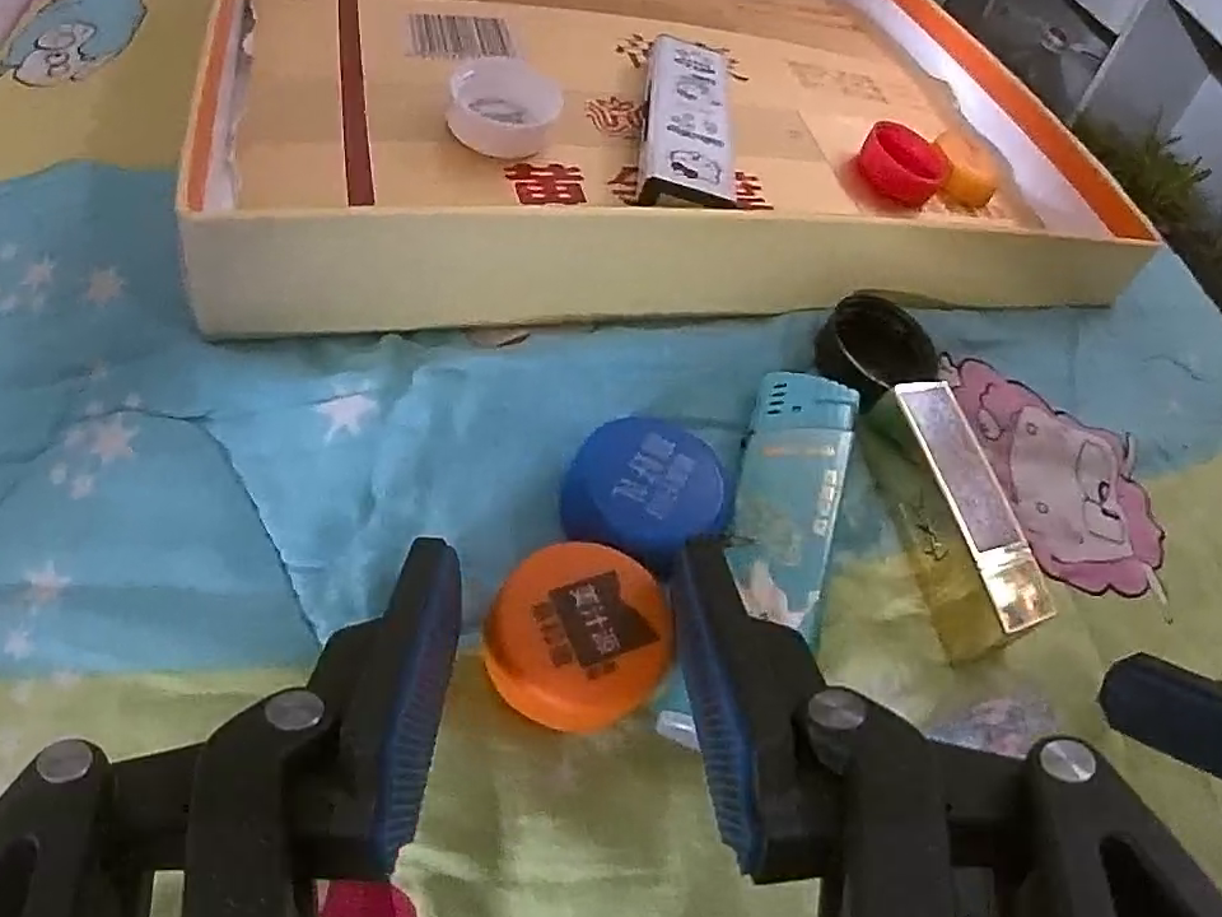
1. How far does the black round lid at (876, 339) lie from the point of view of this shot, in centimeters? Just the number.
17.6
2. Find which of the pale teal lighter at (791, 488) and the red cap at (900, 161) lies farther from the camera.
red cap
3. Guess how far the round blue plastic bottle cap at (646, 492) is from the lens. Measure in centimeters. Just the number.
13.3
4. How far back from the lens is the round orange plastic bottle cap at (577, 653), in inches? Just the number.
4.4
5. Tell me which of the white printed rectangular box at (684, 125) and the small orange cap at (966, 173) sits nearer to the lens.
white printed rectangular box
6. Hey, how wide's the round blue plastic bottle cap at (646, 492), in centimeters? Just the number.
3.0
